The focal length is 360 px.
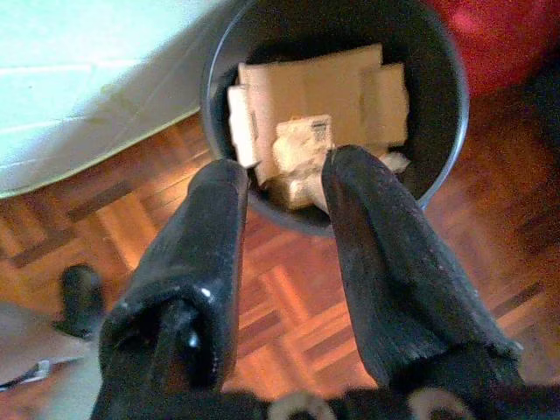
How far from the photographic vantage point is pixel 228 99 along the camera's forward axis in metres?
0.434

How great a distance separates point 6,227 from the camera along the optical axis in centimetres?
63.9

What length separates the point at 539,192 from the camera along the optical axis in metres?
0.851

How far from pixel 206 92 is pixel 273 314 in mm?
466

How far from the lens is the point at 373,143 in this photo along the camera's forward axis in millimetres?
501

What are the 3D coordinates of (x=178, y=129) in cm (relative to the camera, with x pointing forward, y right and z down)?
(64.9, -18.7, -14.2)

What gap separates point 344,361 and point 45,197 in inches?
25.83

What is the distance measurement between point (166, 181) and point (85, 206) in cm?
15.7

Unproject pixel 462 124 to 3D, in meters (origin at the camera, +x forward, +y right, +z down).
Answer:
(0.397, 0.211, -0.093)

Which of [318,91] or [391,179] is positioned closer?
[391,179]

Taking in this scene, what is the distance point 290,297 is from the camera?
0.694 metres

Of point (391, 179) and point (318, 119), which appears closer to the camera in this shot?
point (391, 179)

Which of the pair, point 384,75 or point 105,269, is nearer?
point 384,75

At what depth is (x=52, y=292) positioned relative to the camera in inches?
25.40

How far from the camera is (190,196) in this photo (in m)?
0.072

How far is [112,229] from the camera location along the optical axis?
64.9 cm

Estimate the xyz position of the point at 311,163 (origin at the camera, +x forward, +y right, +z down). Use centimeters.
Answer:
(49.3, 4.6, -6.1)

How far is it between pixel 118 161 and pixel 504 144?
2.876 ft

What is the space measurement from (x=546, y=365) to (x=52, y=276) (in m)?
1.083

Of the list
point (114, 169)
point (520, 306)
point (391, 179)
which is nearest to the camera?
point (391, 179)

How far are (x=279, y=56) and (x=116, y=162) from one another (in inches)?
14.15

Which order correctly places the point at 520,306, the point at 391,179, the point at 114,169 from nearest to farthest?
1. the point at 391,179
2. the point at 114,169
3. the point at 520,306

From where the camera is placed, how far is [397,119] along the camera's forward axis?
48.0 centimetres
